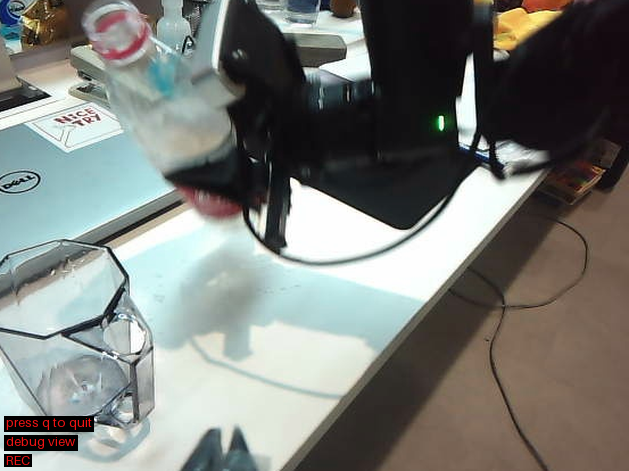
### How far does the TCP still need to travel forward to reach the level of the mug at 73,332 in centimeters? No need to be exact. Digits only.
15

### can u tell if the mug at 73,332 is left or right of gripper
left

